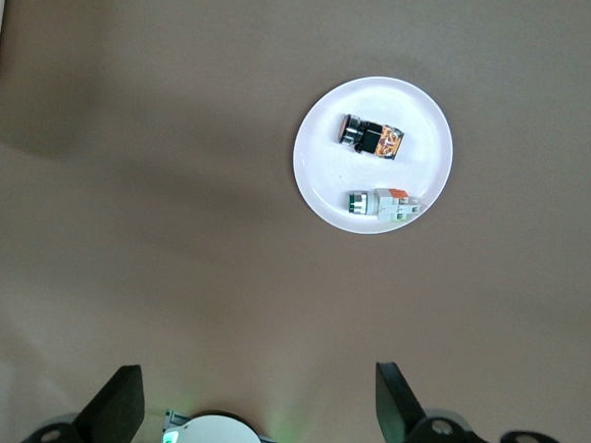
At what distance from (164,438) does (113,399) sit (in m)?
0.59

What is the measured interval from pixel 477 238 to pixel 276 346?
12.32 inches

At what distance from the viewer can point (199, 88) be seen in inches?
18.20

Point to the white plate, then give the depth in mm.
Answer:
(388,202), 464 mm

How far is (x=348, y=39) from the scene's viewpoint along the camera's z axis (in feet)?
1.44

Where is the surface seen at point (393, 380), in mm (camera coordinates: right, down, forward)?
(33, 53, 132)

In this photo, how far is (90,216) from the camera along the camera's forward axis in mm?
521

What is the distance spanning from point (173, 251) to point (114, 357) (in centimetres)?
21.3

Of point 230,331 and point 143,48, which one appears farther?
point 230,331

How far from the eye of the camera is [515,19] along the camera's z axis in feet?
1.40

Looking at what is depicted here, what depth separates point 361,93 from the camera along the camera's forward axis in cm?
45.3

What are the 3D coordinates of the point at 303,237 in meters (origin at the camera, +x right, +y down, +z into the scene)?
(0.010, 0.021, 0.517)

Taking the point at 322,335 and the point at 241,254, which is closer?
the point at 241,254

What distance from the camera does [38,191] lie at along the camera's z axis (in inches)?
20.17

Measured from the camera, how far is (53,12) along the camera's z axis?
1.450 ft

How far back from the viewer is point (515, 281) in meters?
0.52

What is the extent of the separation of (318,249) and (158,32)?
1.058 feet

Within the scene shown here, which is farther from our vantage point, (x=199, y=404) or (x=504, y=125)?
(x=199, y=404)
